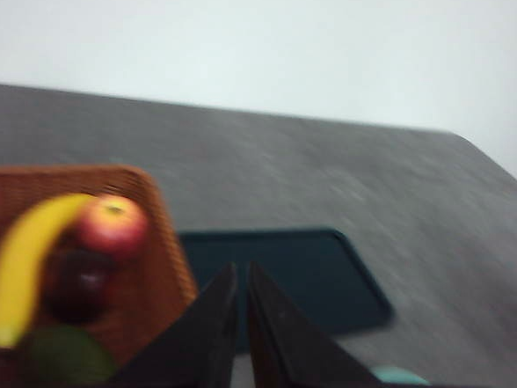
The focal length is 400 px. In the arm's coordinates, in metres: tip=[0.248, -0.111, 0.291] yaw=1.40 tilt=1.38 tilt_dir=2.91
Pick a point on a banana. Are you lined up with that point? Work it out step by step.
Banana: at (20, 260)
Spot straight below the gripper: below the picture
Offset right in the picture ≈ -0.143 m
Offset up in the picture ≈ 0.171 m
Picture right, in the arm's axes = (cos(yaw), sin(yaw)) = (cos(1.40), sin(1.40)) = (0.170, 0.985)
Picture up, in the arm's axes = (-sin(yaw), cos(yaw)) = (-0.985, 0.170)
Move = offset right × picture right + offset up × picture up = -0.143 × (0.170, 0.985) + 0.171 × (-0.985, 0.170) = (-0.193, -0.112) m
Target = tip + move = (0.248, -0.111) + (-0.193, -0.112) = (0.055, -0.223) m
Distance to move = √((-0.193)² + (-0.112)²) = 0.223 m
Lined up (within 0.02 m)? 0.223 ≥ 0.02, so no
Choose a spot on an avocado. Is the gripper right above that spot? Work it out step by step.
Avocado: at (69, 355)
Spot straight below the gripper: below the picture
Offset right in the picture ≈ -0.073 m
Offset up in the picture ≈ 0.090 m
Picture right, in the arm's axes = (cos(yaw), sin(yaw)) = (cos(1.40), sin(1.40)) = (0.170, 0.985)
Picture up, in the arm's axes = (-sin(yaw), cos(yaw)) = (-0.985, 0.170)
Move = offset right × picture right + offset up × picture up = -0.073 × (0.170, 0.985) + 0.090 × (-0.985, 0.170) = (-0.101, -0.057) m
Target = tip + move = (0.248, -0.111) + (-0.101, -0.057) = (0.147, -0.168) m
Distance to move = √((-0.101)² + (-0.057)²) = 0.116 m
Lined up (within 0.02 m)? 0.116 ≥ 0.02, so no
